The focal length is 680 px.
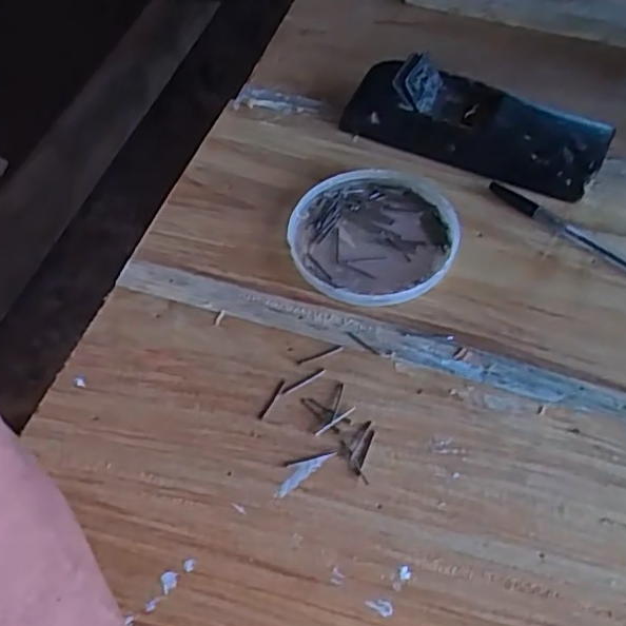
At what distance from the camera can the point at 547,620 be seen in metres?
0.356

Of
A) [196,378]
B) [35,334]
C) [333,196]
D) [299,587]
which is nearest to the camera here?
[299,587]

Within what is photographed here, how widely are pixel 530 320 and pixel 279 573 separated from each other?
23.3 centimetres

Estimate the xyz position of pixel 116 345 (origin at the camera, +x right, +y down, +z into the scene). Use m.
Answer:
(-0.134, 0.022, 0.466)

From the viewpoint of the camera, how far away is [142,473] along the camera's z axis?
41.2 centimetres

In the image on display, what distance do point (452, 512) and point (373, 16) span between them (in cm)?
47.4

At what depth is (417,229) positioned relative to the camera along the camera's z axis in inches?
20.20

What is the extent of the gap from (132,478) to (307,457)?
106 mm

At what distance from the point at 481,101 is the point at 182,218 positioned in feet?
0.833

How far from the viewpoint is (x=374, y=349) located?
0.457 metres

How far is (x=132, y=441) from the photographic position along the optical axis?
0.427m

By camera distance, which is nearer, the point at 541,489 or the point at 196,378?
the point at 541,489

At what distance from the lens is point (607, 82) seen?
600 mm

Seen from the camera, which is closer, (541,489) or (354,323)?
(541,489)

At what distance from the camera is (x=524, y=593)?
0.364 m

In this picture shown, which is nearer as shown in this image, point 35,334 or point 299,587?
point 299,587

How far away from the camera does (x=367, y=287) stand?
0.481 m

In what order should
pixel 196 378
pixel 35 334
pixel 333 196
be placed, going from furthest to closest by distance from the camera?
pixel 35 334 → pixel 333 196 → pixel 196 378

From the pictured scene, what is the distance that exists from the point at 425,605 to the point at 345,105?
0.400 m

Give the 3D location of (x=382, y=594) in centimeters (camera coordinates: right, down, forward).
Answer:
(3.7, 15.2, 36.9)

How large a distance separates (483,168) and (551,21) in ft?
0.728

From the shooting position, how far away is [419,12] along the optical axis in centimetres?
65.7

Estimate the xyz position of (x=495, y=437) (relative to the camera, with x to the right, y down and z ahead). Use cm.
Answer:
(11.1, 7.6, 41.6)
